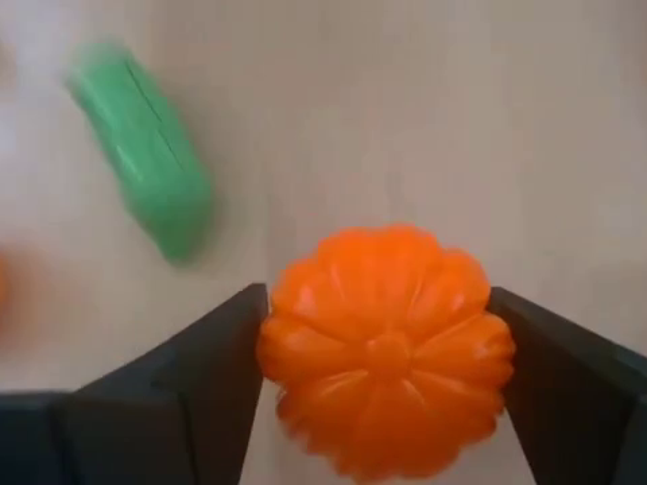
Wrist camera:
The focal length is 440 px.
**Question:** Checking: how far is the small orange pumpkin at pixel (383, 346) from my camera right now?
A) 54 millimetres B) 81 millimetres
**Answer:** B

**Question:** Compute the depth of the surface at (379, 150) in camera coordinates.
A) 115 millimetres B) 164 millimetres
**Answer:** B

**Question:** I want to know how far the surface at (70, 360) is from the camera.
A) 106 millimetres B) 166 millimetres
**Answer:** B

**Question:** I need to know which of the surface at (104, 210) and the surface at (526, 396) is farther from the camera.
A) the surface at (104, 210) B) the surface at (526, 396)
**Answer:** A

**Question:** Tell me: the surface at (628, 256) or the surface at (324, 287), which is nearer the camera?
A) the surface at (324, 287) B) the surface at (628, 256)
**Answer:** A

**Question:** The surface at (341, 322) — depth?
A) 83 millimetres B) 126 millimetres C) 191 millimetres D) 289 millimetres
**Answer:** A

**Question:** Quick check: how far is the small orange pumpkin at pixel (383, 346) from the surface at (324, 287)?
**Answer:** 16 millimetres

